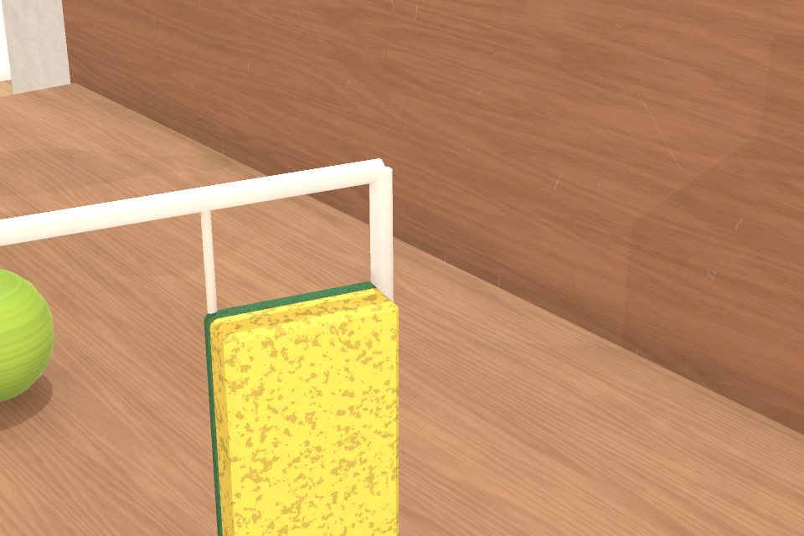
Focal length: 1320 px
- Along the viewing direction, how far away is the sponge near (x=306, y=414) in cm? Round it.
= 50
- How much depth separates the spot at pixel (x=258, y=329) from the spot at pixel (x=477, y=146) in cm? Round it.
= 39
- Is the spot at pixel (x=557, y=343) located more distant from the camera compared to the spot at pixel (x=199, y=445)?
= Yes.
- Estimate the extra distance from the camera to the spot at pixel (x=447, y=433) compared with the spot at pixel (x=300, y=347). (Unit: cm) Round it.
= 23
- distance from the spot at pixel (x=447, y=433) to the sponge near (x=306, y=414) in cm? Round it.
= 23
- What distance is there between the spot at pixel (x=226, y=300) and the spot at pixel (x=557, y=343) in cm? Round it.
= 22
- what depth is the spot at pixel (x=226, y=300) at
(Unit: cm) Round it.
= 87
